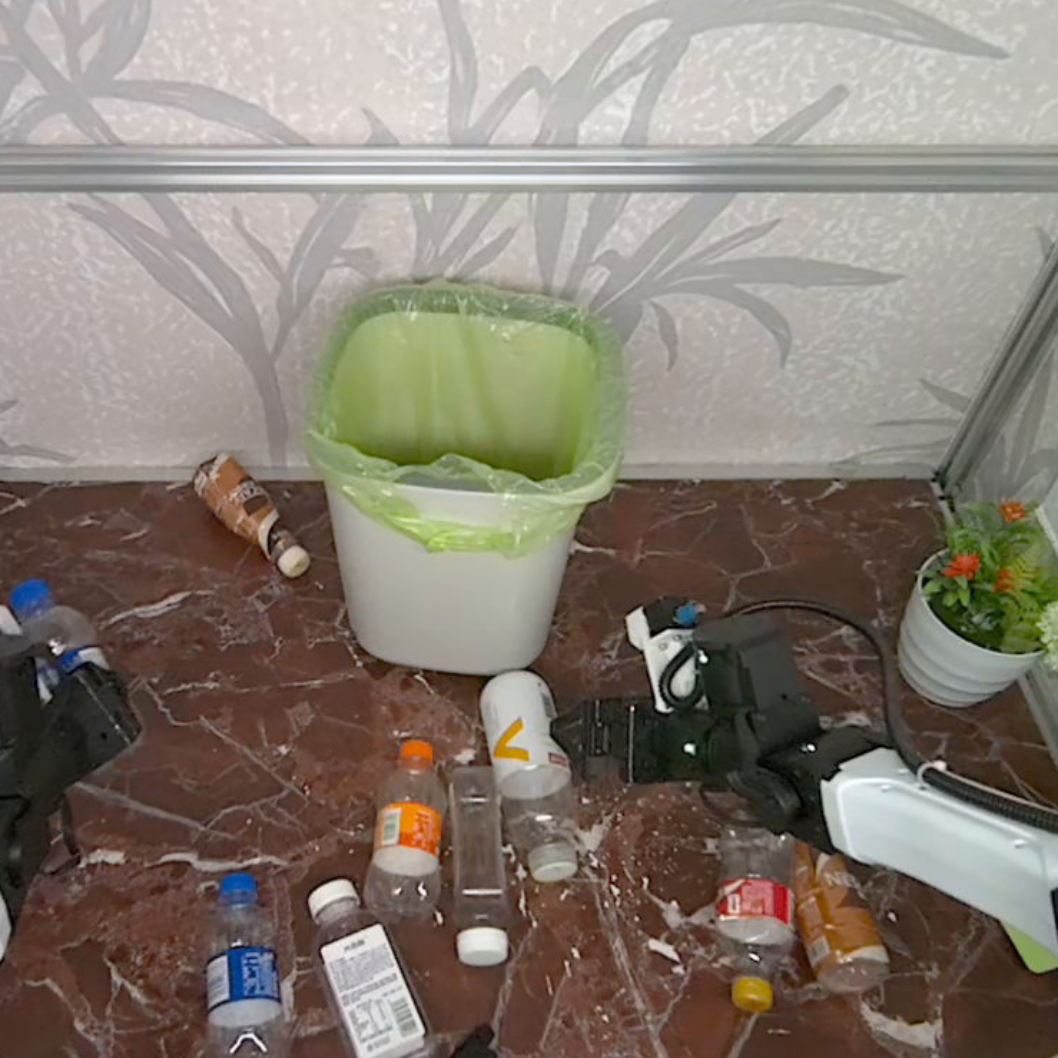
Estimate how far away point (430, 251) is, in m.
1.06
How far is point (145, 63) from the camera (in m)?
0.92
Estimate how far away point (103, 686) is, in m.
0.76
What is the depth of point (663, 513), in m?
1.22
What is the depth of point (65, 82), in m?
0.93
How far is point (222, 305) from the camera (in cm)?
110.6
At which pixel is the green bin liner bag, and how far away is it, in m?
(478, 420), 1.063 m
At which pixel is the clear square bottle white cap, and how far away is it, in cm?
(478, 878), 86.2 cm
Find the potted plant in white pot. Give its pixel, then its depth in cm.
(992, 603), 94.1 cm
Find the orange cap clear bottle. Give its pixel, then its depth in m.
(405, 885), 0.858 m
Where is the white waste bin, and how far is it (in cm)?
(413, 600), 97.5 cm
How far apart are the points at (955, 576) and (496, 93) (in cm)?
59.9
